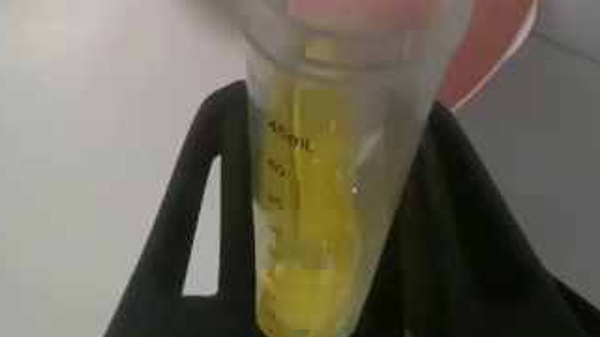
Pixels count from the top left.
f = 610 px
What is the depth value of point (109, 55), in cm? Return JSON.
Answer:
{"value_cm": 26.0}
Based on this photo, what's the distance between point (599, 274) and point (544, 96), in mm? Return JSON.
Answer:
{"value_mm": 222}
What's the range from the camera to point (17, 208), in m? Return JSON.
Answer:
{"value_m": 0.276}
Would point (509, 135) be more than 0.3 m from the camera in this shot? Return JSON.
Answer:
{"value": true}
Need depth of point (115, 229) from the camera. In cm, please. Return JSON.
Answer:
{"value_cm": 31.4}
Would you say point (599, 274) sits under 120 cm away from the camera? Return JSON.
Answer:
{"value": true}
